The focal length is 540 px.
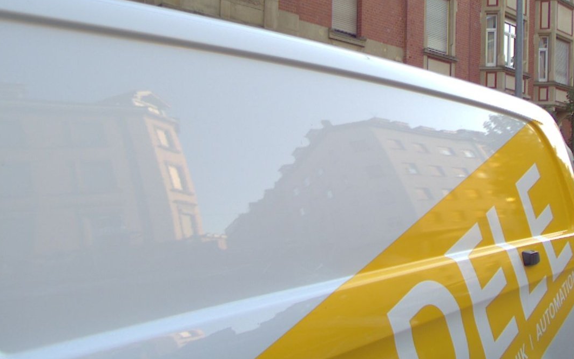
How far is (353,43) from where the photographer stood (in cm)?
159

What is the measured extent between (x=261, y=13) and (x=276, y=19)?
0.16ft

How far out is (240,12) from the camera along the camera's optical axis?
52.1 inches

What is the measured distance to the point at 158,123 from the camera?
3.71 feet

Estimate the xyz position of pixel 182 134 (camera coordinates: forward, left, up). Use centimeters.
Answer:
(119, 23, 10)

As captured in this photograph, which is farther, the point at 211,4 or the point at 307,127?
the point at 307,127

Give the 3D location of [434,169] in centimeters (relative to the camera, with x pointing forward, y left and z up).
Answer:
(171, -47, 3)

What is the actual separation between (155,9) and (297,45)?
398 millimetres

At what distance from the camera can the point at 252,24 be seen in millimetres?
1419

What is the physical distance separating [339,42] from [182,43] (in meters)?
0.57

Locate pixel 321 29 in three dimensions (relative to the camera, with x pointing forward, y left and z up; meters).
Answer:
(1.48, -0.09, 0.40)

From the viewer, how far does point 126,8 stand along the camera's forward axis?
1.14 m

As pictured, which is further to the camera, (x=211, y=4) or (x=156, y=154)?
(x=211, y=4)

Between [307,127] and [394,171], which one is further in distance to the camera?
[394,171]

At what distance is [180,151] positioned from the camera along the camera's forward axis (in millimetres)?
1148

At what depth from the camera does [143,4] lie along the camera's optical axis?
1254 millimetres

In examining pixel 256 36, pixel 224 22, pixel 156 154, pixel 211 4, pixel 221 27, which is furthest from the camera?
pixel 256 36

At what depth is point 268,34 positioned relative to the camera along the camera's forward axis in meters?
1.38

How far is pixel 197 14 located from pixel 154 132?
324 millimetres

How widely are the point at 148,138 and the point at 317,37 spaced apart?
644 mm

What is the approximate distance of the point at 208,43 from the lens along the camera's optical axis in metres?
1.29

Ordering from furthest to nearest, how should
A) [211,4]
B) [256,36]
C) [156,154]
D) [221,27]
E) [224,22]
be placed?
[256,36], [221,27], [224,22], [211,4], [156,154]

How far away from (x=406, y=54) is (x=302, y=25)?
0.47m
